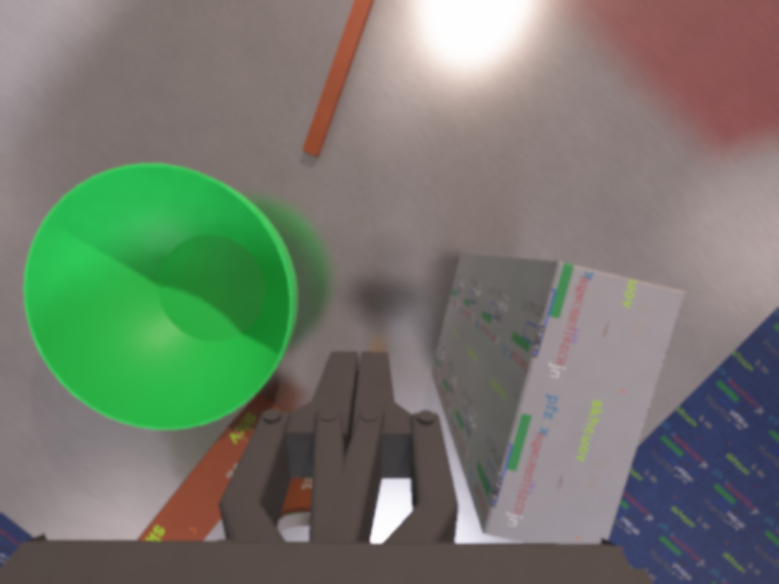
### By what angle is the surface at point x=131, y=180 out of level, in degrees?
81 degrees

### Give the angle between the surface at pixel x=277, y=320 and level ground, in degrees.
51 degrees

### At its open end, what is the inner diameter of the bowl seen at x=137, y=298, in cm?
15.8 centimetres

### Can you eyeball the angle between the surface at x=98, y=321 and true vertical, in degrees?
27 degrees

